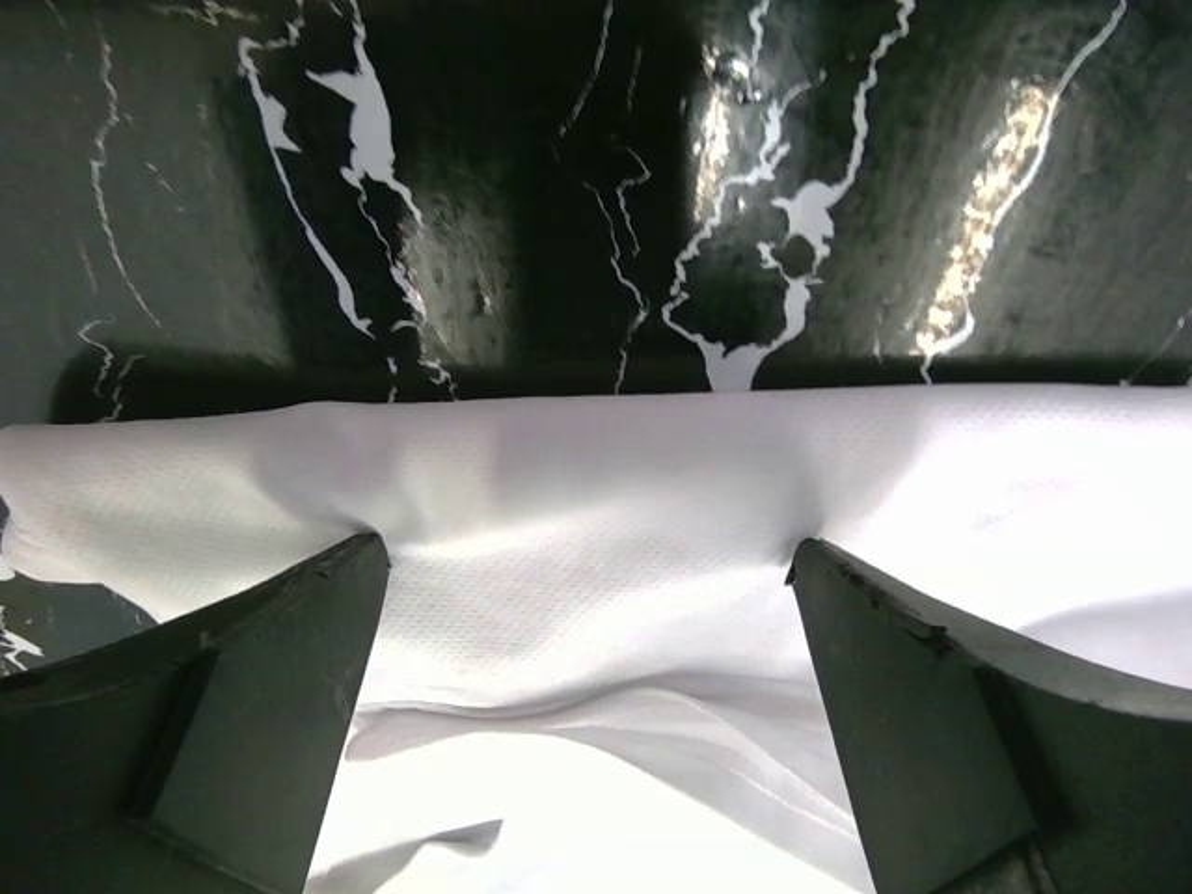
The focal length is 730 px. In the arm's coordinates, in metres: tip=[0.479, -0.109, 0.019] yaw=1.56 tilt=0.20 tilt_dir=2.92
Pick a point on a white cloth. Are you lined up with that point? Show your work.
White cloth: at (593, 548)
Going straight down, the gripper lands at: (589, 548)
Gap right in the image ≈ 0.000 m
Gap up in the image ≈ 0.008 m
Image right, in the arm's axes = (cos(yaw), sin(yaw)) = (cos(1.56), sin(1.56)) = (0.011, 1.000)
Image up, in the arm's axes = (-sin(yaw), cos(yaw)) = (-1.000, 0.011)
Move = gap right × image right + gap up × image up = 0.000 × (0.011, 1.000) + 0.008 × (-1.000, 0.011) = (-0.008, 0.000) m
New position = tip + move = (0.479, -0.109) + (-0.008, 0.000) = (0.471, -0.109) m
Distance to move = √((-0.008)² + 0.000²) = 0.008 m
Lined up (within 0.02 m)? 0.008 < 0.02, so yes
